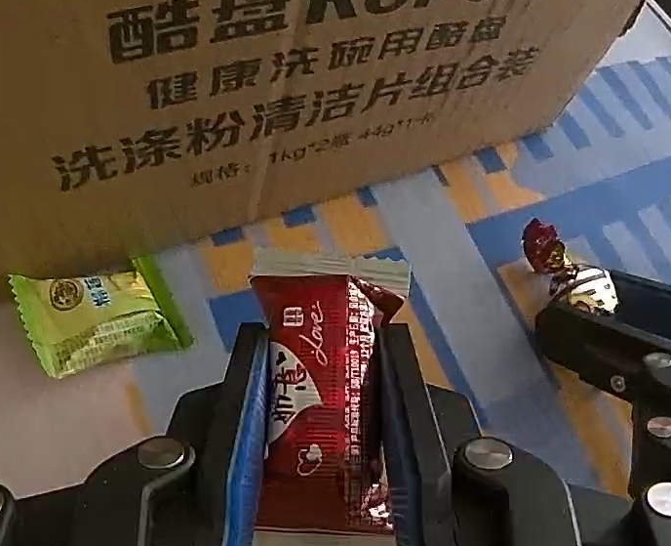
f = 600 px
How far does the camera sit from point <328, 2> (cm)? 11 cm.
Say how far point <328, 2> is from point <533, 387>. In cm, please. Just about 13 cm.
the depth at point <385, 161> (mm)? 180 mm or so.
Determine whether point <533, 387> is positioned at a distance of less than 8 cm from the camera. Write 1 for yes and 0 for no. 0
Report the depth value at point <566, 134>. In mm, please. About 226 mm from the camera.
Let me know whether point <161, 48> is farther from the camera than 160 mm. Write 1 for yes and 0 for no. 0
